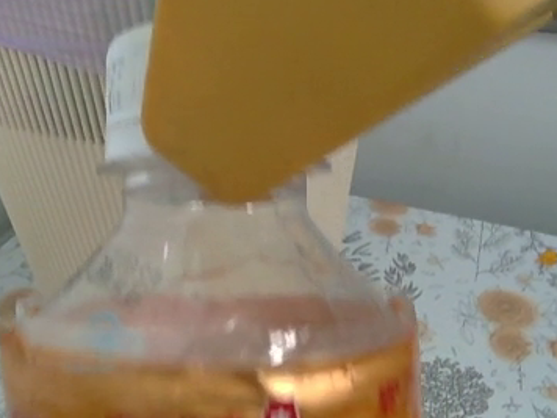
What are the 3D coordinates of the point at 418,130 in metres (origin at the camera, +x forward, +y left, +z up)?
(0.722, -0.159, 0.088)

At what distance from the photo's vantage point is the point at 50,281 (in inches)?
15.85

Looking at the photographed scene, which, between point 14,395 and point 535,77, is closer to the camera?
point 14,395

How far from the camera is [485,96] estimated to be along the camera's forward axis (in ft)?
2.207

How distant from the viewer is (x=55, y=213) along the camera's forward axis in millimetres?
350

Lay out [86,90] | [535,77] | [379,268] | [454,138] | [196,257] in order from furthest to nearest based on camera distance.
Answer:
1. [454,138]
2. [535,77]
3. [379,268]
4. [86,90]
5. [196,257]

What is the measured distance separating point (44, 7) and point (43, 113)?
0.058 metres

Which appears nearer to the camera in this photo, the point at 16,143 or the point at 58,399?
the point at 58,399

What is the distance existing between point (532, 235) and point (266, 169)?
566 millimetres

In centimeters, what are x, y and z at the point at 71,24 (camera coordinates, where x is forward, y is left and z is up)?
(26.6, 8.8, 7.8)

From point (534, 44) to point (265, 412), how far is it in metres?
0.643

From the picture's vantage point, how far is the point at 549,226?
2.339 ft

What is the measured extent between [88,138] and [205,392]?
0.852 ft

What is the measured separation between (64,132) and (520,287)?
39.1 centimetres

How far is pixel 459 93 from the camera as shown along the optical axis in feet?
2.240

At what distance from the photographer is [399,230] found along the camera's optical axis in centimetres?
59.0

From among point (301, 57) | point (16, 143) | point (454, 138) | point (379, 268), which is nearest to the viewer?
point (301, 57)

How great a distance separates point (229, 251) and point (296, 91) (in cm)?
3.0

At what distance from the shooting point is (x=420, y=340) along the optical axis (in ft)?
1.537

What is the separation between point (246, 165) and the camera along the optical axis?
7.3cm

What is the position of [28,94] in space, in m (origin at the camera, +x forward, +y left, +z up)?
(0.301, 0.122, 0.055)

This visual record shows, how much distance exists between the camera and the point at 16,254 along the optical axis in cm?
56.1

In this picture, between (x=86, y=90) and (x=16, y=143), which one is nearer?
(x=86, y=90)
